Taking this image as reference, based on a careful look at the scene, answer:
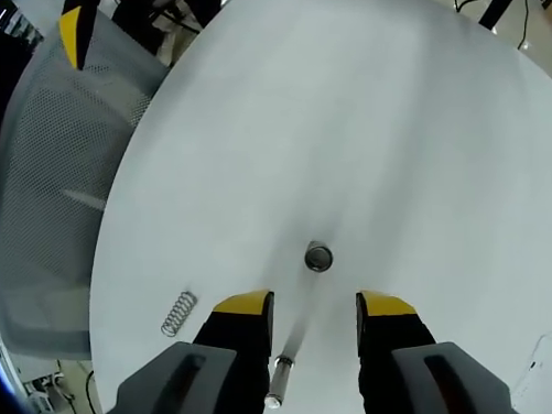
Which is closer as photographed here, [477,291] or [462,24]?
[477,291]

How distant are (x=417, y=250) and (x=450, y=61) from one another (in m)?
0.226

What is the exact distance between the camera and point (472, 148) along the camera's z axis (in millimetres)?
162

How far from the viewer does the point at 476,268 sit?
14.8 centimetres

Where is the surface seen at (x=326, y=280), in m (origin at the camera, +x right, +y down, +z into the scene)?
(0.038, 0.057, 0.172)

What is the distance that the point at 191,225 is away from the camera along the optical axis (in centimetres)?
19.6

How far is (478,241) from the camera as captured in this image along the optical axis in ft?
0.496

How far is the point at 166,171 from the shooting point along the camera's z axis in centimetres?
20.8

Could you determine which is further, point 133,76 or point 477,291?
point 133,76

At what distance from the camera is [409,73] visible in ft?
0.597

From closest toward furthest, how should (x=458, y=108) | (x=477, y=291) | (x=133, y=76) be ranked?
1. (x=477, y=291)
2. (x=458, y=108)
3. (x=133, y=76)

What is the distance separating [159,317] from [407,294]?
0.227 metres

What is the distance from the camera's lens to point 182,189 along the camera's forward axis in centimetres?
20.2

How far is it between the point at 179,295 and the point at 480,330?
0.956ft

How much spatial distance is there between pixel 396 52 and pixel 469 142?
0.414 ft

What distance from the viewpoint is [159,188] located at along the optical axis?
0.679ft

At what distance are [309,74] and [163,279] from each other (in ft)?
0.781

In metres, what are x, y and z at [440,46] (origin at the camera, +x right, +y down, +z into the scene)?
(0.192, -0.196, 0.180)

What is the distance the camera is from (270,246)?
0.183 metres

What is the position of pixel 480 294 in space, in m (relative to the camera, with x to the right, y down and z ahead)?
(0.186, 0.088, 0.143)

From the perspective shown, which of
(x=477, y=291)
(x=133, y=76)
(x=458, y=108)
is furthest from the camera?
(x=133, y=76)

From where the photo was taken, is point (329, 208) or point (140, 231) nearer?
point (329, 208)

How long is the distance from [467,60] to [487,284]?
0.267 meters
